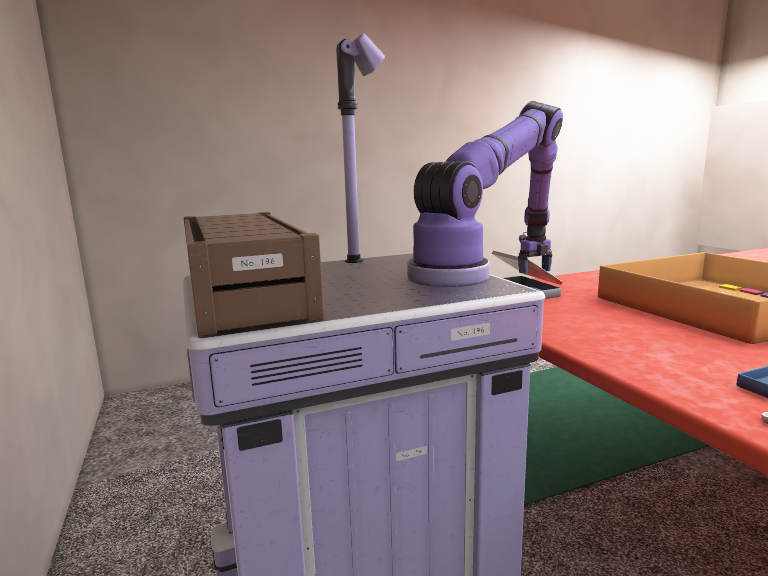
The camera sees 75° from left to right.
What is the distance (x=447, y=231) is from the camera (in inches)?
42.35

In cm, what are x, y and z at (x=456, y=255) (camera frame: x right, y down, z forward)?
(15.6, -7.0, 108.7)

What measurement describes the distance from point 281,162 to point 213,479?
1.727 m

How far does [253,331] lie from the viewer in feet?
2.728

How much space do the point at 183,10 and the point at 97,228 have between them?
1.198 metres

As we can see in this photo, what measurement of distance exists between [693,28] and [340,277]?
404.9 centimetres

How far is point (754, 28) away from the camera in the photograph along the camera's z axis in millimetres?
3725

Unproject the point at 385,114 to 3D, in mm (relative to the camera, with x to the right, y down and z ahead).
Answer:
(9, -1054, 3060)

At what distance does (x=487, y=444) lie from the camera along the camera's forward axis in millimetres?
1053

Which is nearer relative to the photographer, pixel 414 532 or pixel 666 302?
pixel 414 532

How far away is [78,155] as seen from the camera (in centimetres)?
252.2

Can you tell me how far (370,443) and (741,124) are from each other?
3788 mm

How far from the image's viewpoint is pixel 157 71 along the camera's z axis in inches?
101.22

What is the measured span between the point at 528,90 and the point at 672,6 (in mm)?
1384

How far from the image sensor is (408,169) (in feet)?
10.470

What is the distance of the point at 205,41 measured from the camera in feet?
8.603

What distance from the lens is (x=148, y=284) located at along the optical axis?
2769 millimetres

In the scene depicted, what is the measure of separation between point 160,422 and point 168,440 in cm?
20.6

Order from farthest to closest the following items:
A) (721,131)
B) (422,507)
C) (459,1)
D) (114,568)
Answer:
(721,131), (459,1), (114,568), (422,507)

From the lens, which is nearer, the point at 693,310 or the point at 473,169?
the point at 473,169

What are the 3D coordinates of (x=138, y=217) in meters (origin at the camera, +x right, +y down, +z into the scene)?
(-1.306, -0.375, 2.680)

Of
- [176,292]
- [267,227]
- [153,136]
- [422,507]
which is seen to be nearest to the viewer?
[267,227]

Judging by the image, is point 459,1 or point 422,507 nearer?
point 422,507
